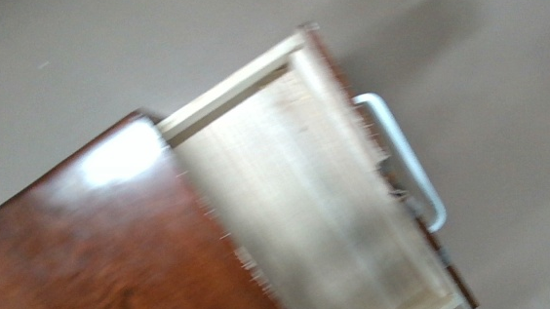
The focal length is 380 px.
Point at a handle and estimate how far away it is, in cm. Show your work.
Location: (373, 102)
Edges: (364, 93), (441, 225)
Apparent size = √((441 − 364)² + (225 − 93)²) = 153 px
Physical size ≈ 16.3 cm
Depth = focal length × physical size ÷ apparent size = 380 × 16.3 ÷ 153 = 40.5 cm
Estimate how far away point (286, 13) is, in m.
0.49
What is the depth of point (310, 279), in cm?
43.3
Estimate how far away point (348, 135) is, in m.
0.38
